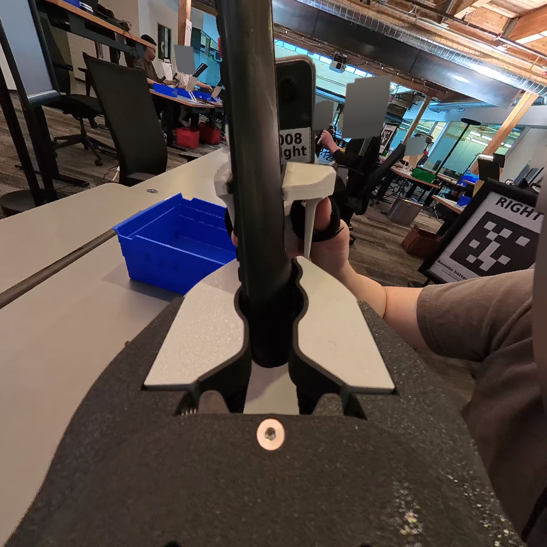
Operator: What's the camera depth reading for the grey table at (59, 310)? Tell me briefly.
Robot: The depth is 0.32 m.
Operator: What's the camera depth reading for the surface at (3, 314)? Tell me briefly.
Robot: The depth is 0.30 m.
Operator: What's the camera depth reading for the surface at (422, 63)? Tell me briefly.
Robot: The depth is 4.53 m.
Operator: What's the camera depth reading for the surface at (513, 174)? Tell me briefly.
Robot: The depth is 4.62 m.
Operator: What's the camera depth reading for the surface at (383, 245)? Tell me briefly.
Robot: The depth is 2.95 m.
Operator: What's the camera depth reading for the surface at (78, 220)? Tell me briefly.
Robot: The depth is 0.50 m.
